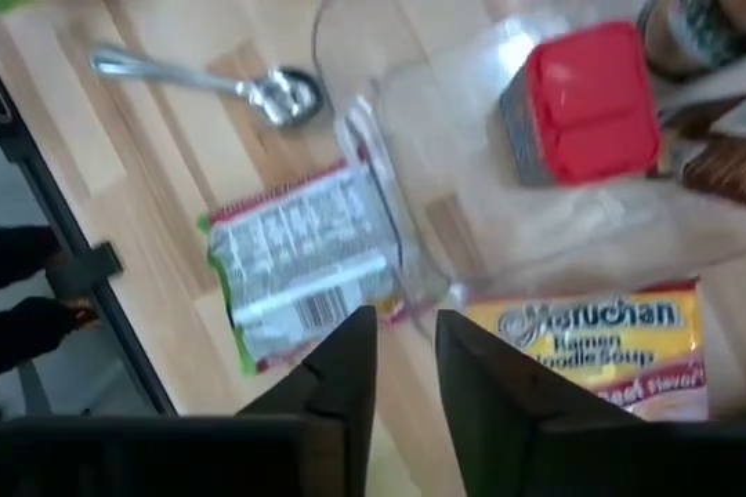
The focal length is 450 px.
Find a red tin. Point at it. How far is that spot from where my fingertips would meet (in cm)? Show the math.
Where the fingertips would meet: at (410, 327), depth ≈ 10.9 cm
Red tin: at (580, 102), depth ≈ 19.3 cm
Ahead = object depth − fingertip depth = 19.3 − 10.9 = 8.4 cm
Right of the fingertips ≈ 8.2 cm
Down from the fingertips ≈ -8.3 cm
Total distance = √(ahead² + right² + down²) = √(8.4² + 8.2² + (-8.3)²) = 14.4 cm
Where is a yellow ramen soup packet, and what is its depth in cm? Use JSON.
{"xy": [593, 344], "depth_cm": 25.5}
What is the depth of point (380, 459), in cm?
31.7
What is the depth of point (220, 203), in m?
0.311
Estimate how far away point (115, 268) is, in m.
0.323
